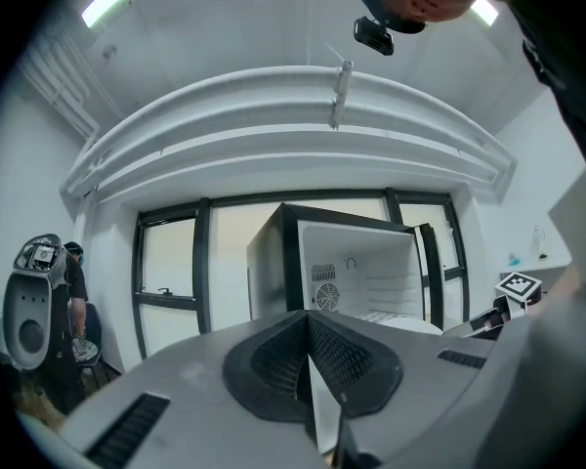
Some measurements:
Operator: Given 190 centimetres, is point x=295, y=124 nearer the camera than that?
Robot: yes
Operator: Given 170 centimetres, is point x=237, y=277 nearer the camera than that?
Robot: yes
Operator: Given 40 centimetres, is point x=229, y=143 nearer the camera than that?
Robot: no
Operator: Given 200 centimetres, is point x=353, y=188 nearer the camera than that?
Robot: yes
Operator: Given 3 centimetres, is point x=341, y=346 nearer the camera than that?
Robot: no
Operator: Given 46 centimetres, is point x=240, y=286 nearer the camera than that?
Robot: no
Operator: How much distance lies between point x=353, y=188 and point x=237, y=277, point to point?
Robot: I'd say 122.0 centimetres.
Operator: If you stretched a string from point x=341, y=346 straight to point x=229, y=143, how long would it be?
Robot: Roughly 121.0 centimetres.
